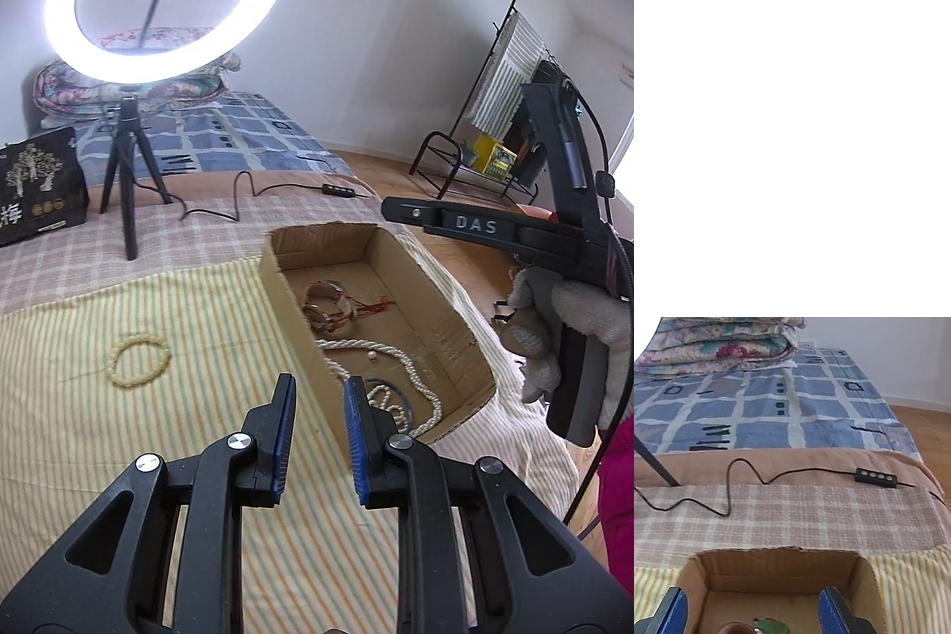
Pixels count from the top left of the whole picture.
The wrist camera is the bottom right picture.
Work out how far the spot at pixel (932, 453) is from the camera's viewpoint.

115.3 centimetres

The spot at pixel (936, 322) vs the spot at pixel (666, 525): is the first one farther from the camera? Yes or no?

yes

From the camera, how far is the green pendant seen at (773, 625)?

23.7 centimetres

The spot at pixel (938, 331) is it farther from camera than the open cardboard box seen at (693, 582)? Yes or no?

yes

Is it the spot at pixel (735, 477) or the spot at pixel (731, 619) that's farther from the camera?

the spot at pixel (735, 477)

What's the z-distance of the spot at pixel (768, 374) from the camera?

93.7 centimetres

